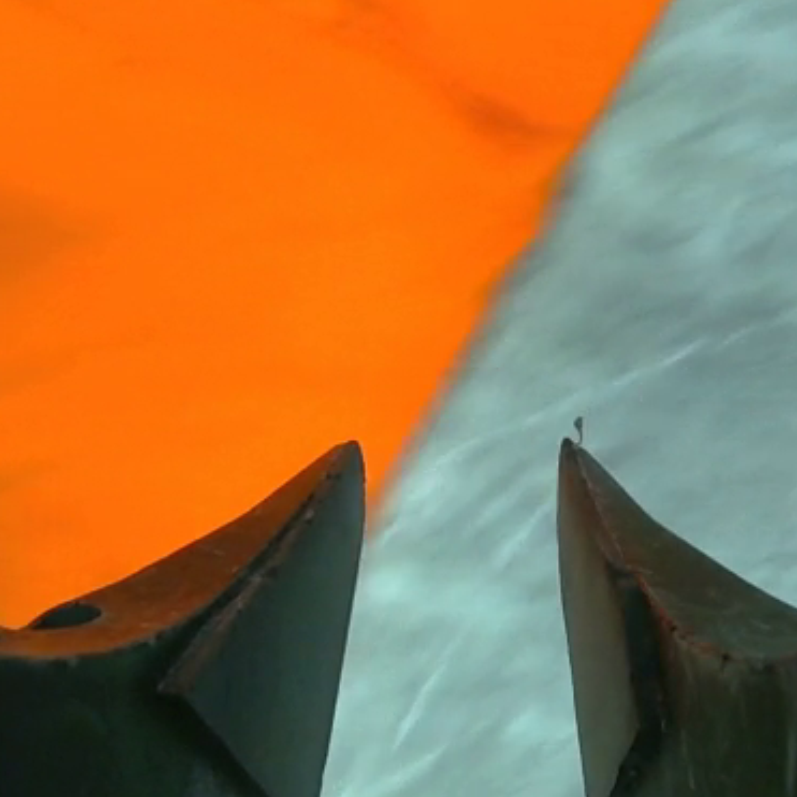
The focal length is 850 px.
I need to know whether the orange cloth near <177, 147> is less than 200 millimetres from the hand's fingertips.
Yes

